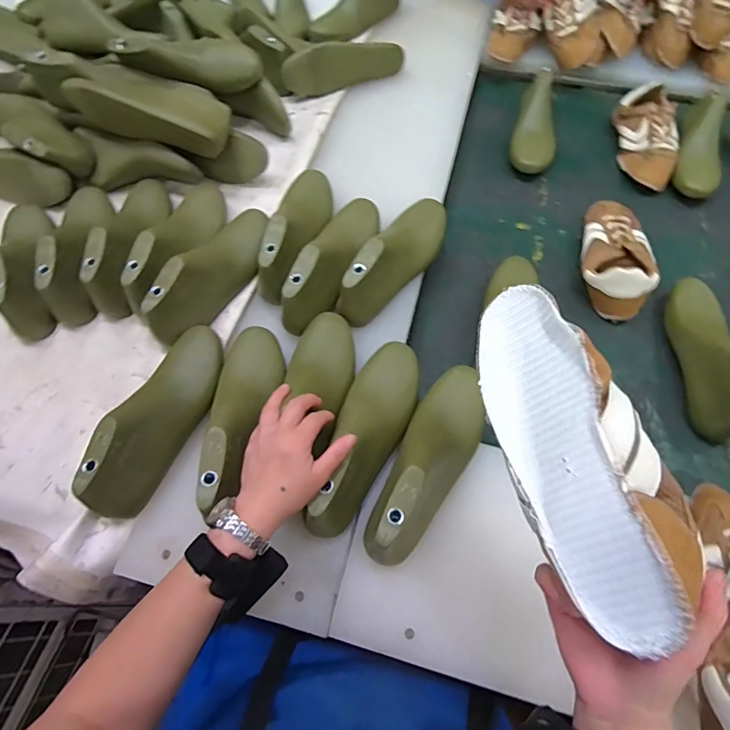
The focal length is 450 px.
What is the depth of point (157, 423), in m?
0.495
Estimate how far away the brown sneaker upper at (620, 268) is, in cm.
70.6
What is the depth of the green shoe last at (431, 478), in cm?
50.3
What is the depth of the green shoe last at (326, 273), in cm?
62.7
